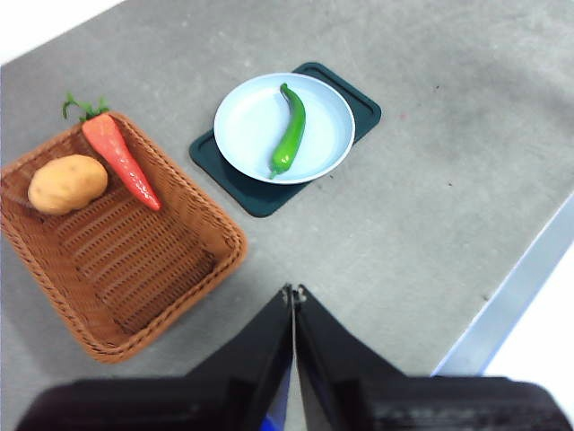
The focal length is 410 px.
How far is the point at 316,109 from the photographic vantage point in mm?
629

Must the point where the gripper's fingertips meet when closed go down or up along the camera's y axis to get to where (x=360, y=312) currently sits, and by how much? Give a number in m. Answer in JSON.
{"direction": "down", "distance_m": 0.088}

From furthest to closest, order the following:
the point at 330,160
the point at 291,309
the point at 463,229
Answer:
the point at 330,160 > the point at 463,229 > the point at 291,309

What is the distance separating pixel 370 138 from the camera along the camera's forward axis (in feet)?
2.00

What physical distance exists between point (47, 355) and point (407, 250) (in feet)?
1.44

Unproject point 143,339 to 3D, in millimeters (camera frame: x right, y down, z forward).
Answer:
(-148, 122, 402)

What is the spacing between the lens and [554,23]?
0.74m

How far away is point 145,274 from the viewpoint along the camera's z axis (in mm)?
490

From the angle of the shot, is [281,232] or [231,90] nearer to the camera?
[281,232]

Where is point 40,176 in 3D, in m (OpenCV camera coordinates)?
(-0.299, -0.047, 0.484)

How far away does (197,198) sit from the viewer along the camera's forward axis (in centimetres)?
48.2

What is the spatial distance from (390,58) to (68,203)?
53.9cm

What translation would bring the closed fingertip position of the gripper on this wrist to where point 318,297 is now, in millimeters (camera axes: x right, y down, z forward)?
(30, 72, 359)

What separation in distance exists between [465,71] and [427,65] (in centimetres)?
6.2

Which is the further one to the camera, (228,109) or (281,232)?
(228,109)

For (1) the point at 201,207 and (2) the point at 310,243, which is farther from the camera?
(2) the point at 310,243

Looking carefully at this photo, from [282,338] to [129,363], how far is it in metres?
0.41

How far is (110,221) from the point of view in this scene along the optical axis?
522mm

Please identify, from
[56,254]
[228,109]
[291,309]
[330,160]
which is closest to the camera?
[291,309]

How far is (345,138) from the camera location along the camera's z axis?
1.951 ft

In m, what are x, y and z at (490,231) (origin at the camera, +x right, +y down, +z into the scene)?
(0.259, 0.020, 0.539)

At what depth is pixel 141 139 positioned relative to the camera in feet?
1.71

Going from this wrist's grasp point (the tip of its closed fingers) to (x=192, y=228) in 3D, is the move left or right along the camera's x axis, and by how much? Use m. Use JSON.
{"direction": "left", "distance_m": 0.127}

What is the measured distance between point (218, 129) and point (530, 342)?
0.48 m

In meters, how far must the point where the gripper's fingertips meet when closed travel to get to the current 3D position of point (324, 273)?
0.38

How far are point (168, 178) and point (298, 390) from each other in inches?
11.53

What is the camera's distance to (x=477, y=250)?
20.70 inches
